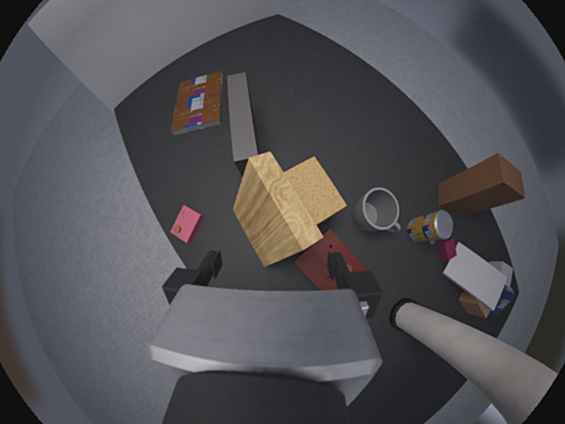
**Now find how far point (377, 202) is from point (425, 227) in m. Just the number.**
0.133

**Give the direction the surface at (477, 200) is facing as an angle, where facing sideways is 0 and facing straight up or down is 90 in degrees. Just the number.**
0

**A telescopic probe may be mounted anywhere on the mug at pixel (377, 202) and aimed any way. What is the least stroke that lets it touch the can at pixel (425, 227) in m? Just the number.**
0.062

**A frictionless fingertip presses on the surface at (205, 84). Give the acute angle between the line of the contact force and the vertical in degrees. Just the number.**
0

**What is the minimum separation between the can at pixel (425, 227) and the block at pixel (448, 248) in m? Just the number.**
0.058

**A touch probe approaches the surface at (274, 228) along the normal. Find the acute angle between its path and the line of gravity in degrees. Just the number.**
67

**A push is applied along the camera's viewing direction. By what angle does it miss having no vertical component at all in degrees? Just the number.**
79

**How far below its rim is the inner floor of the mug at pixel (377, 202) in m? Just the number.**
0.086

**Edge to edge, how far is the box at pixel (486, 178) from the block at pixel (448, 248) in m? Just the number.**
0.094

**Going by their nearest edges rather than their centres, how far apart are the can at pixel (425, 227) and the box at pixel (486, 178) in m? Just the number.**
0.094

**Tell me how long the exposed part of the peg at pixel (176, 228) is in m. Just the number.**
0.008

